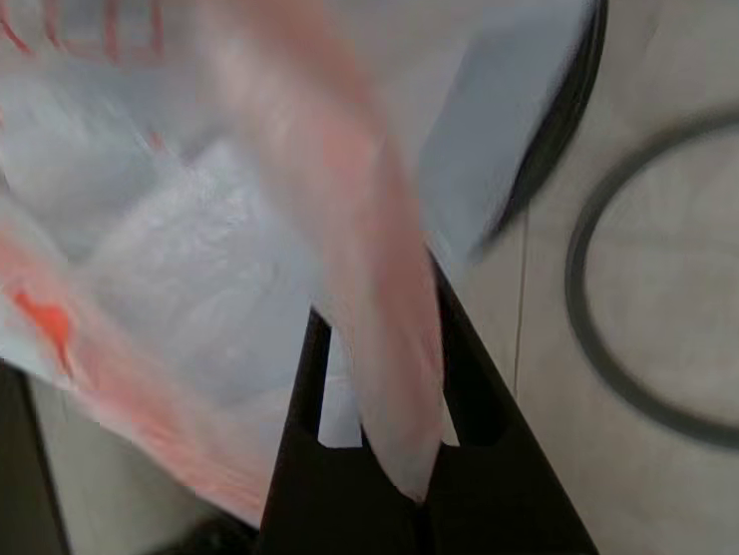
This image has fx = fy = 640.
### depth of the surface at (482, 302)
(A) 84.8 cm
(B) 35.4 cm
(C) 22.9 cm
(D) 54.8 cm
D

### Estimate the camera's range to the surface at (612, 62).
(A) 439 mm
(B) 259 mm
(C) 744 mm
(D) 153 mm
A

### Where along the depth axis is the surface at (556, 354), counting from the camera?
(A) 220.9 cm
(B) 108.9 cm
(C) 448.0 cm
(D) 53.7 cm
D

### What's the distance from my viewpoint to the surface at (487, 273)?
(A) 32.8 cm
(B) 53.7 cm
B

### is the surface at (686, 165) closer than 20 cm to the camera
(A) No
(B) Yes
A

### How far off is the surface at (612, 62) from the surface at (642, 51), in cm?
1.9 cm

